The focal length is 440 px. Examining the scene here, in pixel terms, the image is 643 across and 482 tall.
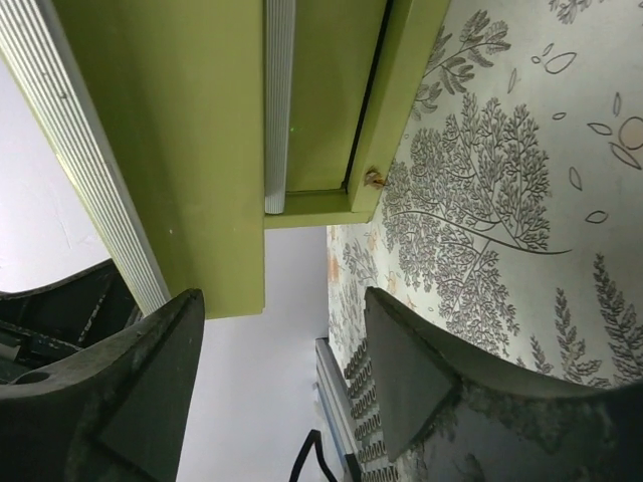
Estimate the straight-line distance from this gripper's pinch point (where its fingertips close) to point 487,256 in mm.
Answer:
77

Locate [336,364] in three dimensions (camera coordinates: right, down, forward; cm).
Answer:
(1.7, 14.9, 52.6)

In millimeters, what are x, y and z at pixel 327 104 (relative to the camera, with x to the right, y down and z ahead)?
(2, -69, 223)

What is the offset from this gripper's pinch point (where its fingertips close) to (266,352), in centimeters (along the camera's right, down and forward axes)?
(-6.5, 13.9, 46.3)

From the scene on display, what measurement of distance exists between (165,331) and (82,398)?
41 mm

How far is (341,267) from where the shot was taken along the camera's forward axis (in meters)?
0.42

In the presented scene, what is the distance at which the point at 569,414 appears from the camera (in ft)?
0.15

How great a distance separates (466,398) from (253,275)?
0.461 ft

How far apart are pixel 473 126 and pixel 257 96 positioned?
0.09 metres

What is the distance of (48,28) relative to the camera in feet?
0.27

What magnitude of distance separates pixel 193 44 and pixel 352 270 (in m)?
0.29

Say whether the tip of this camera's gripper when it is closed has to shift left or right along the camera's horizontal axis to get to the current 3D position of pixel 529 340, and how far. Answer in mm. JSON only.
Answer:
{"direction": "right", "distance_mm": 80}

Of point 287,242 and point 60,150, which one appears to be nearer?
point 60,150

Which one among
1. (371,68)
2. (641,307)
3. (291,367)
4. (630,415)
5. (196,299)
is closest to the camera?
(630,415)

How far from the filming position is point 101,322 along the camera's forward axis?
25.7 cm

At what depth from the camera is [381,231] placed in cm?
29.0

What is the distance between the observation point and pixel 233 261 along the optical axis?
184 mm

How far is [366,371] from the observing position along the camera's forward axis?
0.31 meters

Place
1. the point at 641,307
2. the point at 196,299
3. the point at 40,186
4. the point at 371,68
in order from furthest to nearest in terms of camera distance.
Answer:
the point at 40,186 > the point at 371,68 > the point at 196,299 > the point at 641,307

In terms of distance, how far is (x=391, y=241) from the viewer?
27.0 cm

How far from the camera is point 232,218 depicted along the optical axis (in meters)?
0.16

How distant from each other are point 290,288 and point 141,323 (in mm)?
488

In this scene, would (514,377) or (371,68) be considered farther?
(371,68)

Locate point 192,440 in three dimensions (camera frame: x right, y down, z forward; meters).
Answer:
(-0.192, 0.296, 0.625)

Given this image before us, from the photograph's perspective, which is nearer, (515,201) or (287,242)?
(515,201)

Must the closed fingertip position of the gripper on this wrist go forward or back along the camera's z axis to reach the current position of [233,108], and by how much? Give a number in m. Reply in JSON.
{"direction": "back", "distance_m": 0.024}

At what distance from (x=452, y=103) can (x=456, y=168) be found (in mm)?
26
